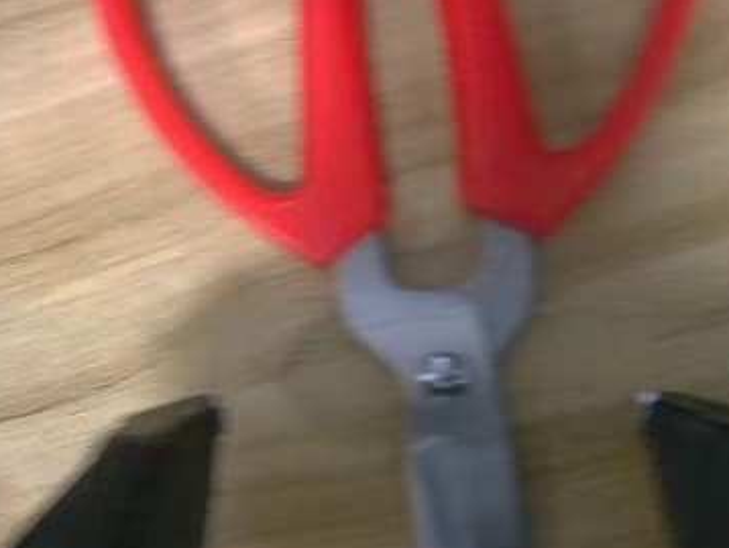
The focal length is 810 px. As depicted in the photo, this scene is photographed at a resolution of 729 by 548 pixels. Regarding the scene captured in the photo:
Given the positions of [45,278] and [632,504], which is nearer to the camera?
[632,504]

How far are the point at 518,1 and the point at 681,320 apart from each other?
5.3 cm

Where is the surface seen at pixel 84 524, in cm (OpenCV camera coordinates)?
(-2.6, 2.3, 7.2)

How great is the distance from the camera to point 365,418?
0.113 m

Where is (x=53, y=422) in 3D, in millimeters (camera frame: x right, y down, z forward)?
(-48, 23, 122)

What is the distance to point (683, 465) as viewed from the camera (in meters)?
0.093

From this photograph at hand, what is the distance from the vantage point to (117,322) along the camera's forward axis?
0.123 m

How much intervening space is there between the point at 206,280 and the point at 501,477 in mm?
52

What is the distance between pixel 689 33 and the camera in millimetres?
117

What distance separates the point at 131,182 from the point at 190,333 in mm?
26

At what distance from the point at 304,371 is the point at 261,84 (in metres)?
0.045

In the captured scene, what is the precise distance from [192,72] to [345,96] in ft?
0.085

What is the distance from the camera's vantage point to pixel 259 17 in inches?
5.04

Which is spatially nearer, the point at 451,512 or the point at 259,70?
the point at 451,512

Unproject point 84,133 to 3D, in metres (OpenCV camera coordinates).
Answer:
(-0.044, -0.022, 0.129)

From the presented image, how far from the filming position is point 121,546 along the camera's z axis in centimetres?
7.0

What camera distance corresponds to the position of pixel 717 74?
0.379 ft

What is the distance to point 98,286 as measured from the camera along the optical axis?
0.124 metres

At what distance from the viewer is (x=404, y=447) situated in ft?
0.365
